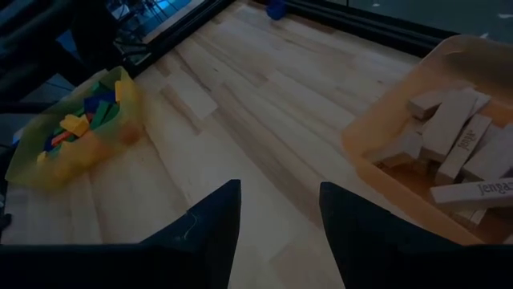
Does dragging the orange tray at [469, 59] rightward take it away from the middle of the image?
Yes
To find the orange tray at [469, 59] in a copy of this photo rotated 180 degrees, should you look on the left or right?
Left
